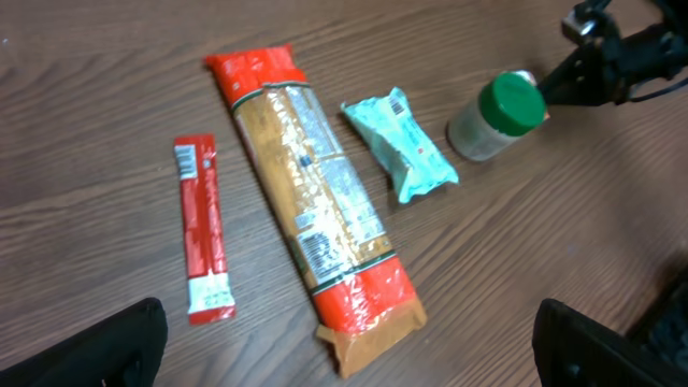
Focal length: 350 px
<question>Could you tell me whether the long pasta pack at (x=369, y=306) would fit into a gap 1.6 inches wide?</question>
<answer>no</answer>
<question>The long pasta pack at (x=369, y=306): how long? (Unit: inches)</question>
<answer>11.6 inches</answer>
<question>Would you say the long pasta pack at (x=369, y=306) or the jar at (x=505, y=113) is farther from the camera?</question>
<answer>the jar</answer>
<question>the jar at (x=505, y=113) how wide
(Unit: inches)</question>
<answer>2.4 inches</answer>
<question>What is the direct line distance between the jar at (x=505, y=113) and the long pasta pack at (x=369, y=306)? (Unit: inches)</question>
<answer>9.0 inches</answer>
